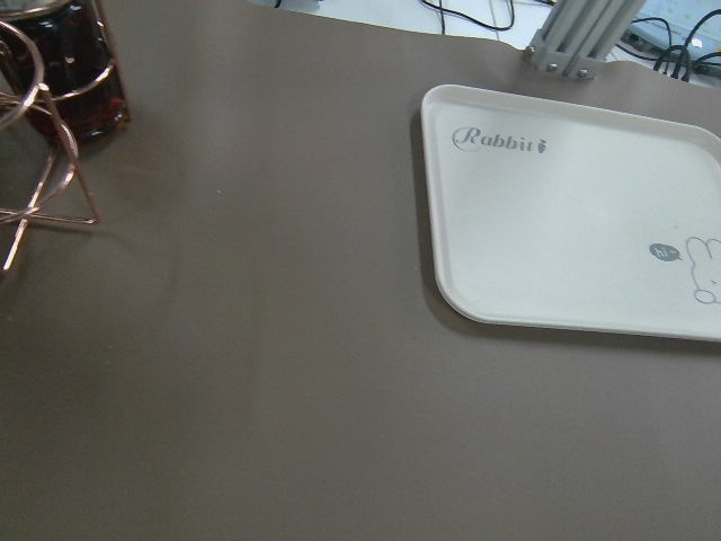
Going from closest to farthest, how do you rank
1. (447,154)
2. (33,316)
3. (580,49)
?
(33,316) < (447,154) < (580,49)

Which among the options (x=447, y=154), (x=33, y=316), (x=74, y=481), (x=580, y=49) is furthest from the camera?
(x=580, y=49)

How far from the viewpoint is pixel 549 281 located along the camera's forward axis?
389 mm

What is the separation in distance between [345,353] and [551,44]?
349 mm

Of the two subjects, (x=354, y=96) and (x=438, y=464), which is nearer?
(x=438, y=464)

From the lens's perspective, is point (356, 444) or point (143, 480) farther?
point (356, 444)

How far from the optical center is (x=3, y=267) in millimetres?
311

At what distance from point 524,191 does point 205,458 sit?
12.15 inches

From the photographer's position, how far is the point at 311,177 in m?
0.392

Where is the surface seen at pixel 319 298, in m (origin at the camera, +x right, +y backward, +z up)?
(-0.028, -0.347, -0.016)

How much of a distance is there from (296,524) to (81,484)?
114 mm

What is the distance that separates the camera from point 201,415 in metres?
0.298

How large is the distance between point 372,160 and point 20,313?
0.259m

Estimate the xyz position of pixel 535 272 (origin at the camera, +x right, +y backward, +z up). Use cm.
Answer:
(13.0, -39.1, 0.1)

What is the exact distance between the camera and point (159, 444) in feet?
0.938

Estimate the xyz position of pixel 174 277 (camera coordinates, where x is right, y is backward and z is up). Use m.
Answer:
(-0.119, -0.333, -0.003)

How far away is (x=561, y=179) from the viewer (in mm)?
441

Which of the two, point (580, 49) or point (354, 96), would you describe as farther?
point (580, 49)

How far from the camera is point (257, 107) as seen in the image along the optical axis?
0.413 m

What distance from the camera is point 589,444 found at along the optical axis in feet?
1.104

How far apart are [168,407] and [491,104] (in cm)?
36.1

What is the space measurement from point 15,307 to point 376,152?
0.879 feet

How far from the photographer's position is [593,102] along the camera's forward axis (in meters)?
0.501
